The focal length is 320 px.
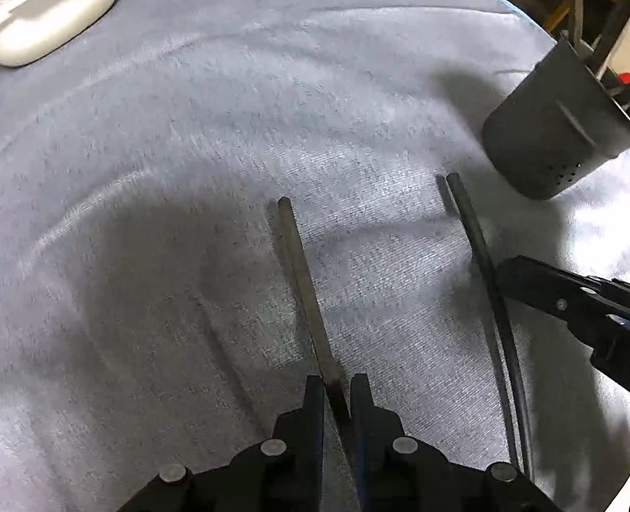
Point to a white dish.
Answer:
(49, 21)

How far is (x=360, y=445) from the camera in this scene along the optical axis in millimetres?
75

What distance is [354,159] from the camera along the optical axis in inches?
6.61

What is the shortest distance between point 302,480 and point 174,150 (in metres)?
0.161

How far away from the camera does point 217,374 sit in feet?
0.404

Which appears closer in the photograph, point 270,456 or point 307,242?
point 270,456

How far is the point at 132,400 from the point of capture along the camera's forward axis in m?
0.113

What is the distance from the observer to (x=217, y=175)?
15.3 centimetres

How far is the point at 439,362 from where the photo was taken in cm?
13.9

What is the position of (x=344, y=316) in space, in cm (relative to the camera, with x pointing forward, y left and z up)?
(13.9, -1.3, -2.6)

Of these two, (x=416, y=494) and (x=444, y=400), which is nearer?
(x=416, y=494)

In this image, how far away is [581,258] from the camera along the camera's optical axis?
0.179 meters

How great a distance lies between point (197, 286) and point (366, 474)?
4.05 inches

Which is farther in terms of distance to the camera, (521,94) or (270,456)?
(521,94)

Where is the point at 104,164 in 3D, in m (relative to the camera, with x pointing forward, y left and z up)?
(0.147, 0.117, 0.055)

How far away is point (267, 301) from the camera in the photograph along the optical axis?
136mm

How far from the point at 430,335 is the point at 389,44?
0.221 meters

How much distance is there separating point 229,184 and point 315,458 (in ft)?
0.416

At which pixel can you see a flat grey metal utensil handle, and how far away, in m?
[301, 278], 0.141 m
